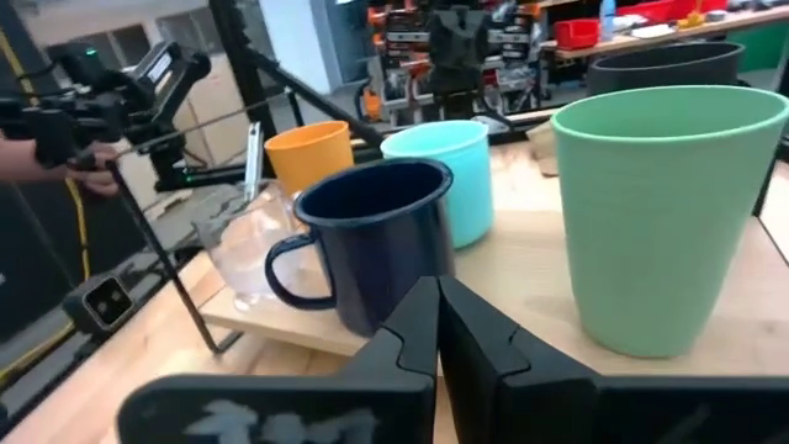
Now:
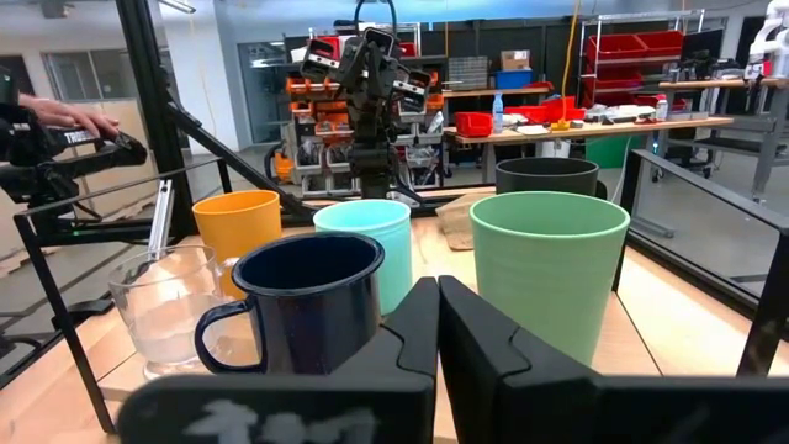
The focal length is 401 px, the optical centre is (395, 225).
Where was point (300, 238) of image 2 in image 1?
[364, 168]
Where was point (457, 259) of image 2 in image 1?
[551, 185]
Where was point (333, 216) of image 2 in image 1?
[401, 142]
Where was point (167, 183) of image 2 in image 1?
[255, 125]
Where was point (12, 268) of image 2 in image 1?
[159, 213]
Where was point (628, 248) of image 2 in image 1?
[780, 163]
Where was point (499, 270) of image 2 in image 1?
[589, 188]
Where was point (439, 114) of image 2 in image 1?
[535, 26]
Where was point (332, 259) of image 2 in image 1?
[400, 187]
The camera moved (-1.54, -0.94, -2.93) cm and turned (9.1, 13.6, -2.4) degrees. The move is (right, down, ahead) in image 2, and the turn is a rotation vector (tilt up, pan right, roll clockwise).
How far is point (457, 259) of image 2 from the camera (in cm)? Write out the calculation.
Match in image 1: (551, 185)
Lens distortion: small
Without the rotation = (551, 185) rotated by (-9.1, -13.6, 2.4) degrees = (449, 254)
Disparity in x = 449 - 457 = -8 px, too small to triangulate
Estimated depth ≈ 57.6 cm
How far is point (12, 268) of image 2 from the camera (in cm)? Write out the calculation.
Match in image 1: (159, 213)
Lens distortion: small
Without the rotation = (159, 213) rotated by (-9.1, -13.6, 2.4) degrees = (4, 267)
Disparity in x = 4 - 12 = -8 px, too small to triangulate
Estimated depth ≈ 276.5 cm
